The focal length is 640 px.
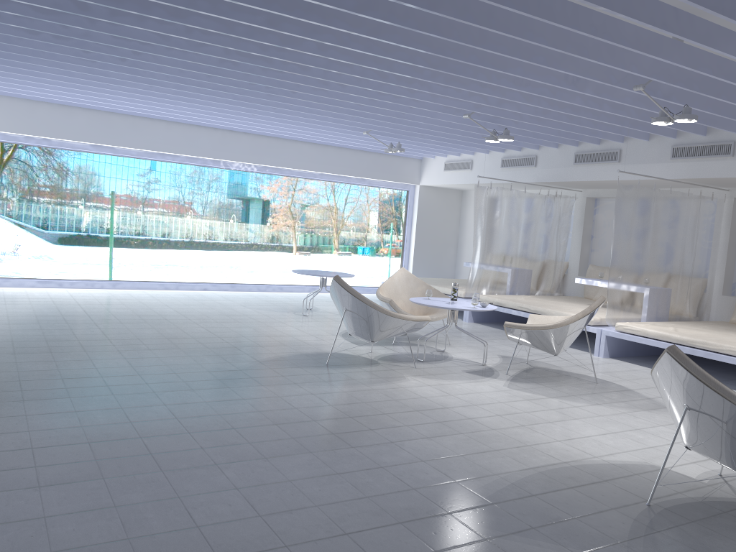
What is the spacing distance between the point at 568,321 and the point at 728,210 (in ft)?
12.4

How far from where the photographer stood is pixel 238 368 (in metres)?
4.98

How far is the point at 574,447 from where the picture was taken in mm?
3719

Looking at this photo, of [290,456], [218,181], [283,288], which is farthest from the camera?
[218,181]

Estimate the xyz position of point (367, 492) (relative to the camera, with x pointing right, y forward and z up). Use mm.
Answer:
(-2, 2850, -969)

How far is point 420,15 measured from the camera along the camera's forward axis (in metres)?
4.07

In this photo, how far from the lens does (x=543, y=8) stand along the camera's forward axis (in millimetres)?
3669

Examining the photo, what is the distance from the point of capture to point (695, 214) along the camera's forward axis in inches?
293

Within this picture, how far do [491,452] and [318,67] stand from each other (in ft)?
11.1

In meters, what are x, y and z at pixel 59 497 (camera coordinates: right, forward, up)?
(-1.24, 2.56, -0.89)

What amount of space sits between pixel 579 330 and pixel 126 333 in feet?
13.5

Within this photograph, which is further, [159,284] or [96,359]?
[159,284]

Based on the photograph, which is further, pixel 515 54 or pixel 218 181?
pixel 218 181

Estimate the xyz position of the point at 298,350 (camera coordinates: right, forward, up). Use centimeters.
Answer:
(-64, 586, -68)

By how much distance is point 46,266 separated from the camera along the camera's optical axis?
1010 centimetres

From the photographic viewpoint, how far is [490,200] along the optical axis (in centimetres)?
870

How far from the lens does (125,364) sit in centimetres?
480

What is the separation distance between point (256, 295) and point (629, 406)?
20.5 ft

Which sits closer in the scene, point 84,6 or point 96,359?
point 84,6

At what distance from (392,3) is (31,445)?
320 cm

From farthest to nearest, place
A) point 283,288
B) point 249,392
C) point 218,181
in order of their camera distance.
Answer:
1. point 218,181
2. point 283,288
3. point 249,392

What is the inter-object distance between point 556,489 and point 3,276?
9436mm

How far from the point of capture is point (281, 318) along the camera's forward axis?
7698 millimetres
